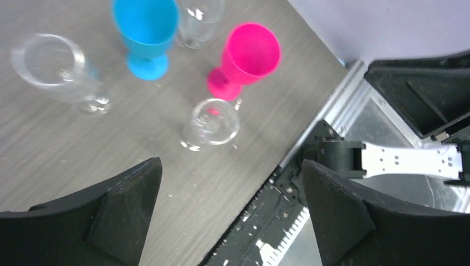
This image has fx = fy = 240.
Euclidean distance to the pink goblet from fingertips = 31 cm
